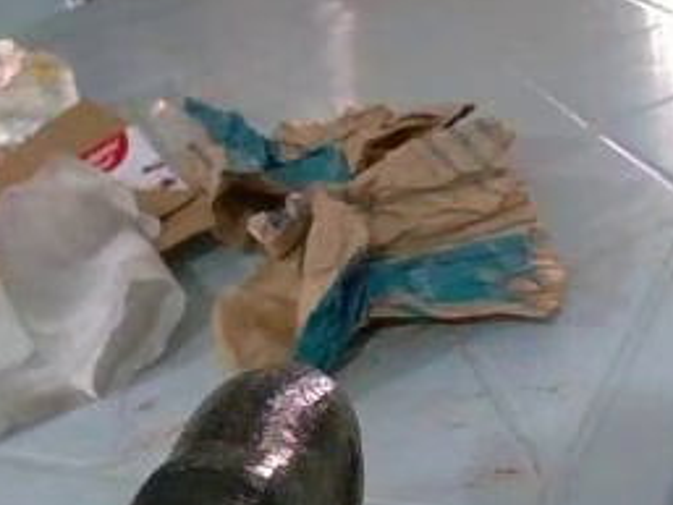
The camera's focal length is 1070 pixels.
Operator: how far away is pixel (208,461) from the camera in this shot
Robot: 8.3 centimetres
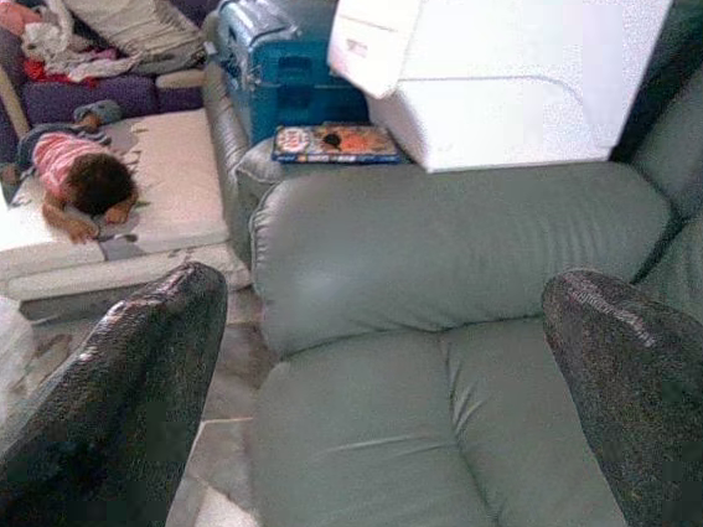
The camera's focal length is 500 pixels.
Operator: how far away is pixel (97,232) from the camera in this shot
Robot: 126.1 centimetres
